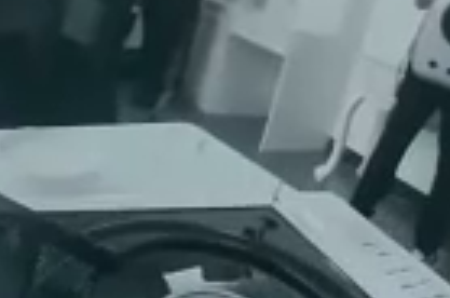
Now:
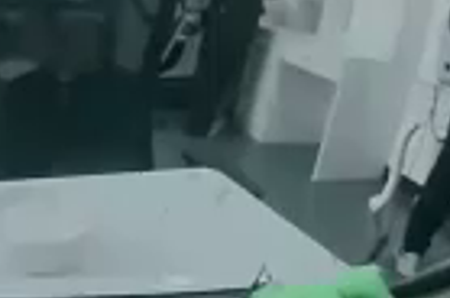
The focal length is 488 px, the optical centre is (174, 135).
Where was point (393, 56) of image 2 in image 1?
[339, 32]
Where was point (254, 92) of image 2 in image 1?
[202, 64]
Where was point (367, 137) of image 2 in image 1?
[312, 110]
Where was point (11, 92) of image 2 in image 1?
out of view
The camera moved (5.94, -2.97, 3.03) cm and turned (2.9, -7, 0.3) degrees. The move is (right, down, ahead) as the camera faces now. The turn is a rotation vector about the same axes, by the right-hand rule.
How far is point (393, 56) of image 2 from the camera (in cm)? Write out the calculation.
In image 1: (339, 32)
Lens distortion: too large to triangulate
Estimated depth ≈ 262.0 cm
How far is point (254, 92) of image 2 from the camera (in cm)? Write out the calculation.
In image 1: (202, 64)
Lens distortion: small
With the camera's turn undone = (202, 64) rotated by (-2.9, 7, -0.3) degrees = (262, 88)
Shift in x = 262 − 254 = 8 px, too small to triangulate
Estimated depth ≈ 331.1 cm
